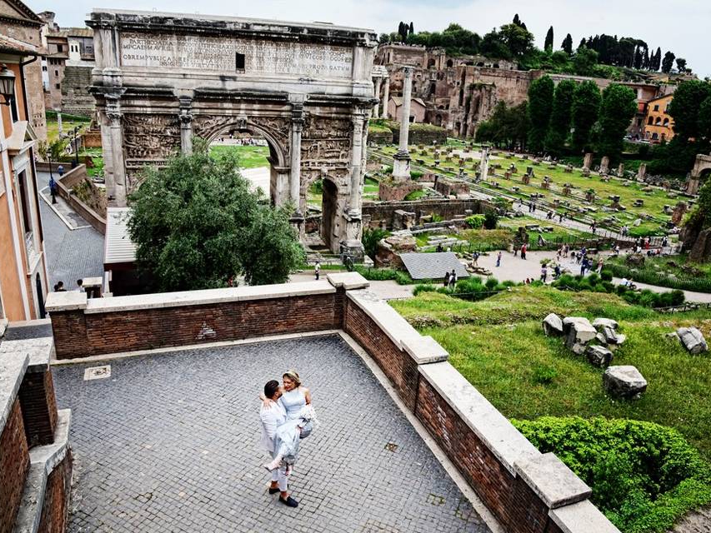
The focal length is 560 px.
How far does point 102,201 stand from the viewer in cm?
3862

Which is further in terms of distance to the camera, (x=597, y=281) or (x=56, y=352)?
(x=597, y=281)

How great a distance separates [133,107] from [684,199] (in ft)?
168

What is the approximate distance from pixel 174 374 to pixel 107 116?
1744cm

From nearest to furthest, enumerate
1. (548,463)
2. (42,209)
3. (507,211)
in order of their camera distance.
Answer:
(548,463) < (42,209) < (507,211)

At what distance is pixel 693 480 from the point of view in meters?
8.57

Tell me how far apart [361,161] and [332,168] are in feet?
4.62

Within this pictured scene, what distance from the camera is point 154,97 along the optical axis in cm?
2302

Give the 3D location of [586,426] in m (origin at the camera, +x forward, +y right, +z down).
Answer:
(9.44, 3.94, 2.74)

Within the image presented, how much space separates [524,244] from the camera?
34.7 meters

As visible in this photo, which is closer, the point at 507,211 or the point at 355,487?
the point at 355,487

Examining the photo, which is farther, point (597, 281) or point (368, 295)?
point (597, 281)

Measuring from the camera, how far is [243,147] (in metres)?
72.3

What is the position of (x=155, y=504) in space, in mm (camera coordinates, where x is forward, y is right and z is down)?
(6085, -2168, 2581)

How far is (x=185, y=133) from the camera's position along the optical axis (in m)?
23.5

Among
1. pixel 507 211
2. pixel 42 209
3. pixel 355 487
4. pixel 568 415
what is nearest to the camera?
pixel 355 487

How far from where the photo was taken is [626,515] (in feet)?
25.2

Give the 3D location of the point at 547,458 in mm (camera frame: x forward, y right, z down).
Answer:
(5589, 1936, 1940)

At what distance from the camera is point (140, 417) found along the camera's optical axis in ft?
24.7

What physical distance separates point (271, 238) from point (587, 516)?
38.2 ft

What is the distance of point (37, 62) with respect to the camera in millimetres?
50768

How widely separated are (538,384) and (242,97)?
17751 mm

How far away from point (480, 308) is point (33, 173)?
13.7 m
